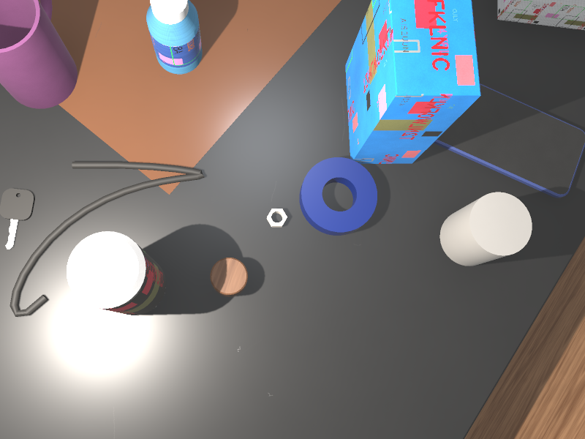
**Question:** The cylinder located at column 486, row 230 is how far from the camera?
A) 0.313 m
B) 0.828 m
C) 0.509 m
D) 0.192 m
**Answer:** C)

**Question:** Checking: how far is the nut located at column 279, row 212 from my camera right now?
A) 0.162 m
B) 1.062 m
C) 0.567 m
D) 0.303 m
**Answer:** C)

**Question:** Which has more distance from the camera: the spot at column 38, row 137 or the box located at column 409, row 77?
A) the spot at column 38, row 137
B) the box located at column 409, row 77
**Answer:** A)

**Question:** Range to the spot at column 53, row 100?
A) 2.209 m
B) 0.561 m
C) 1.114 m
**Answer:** B)

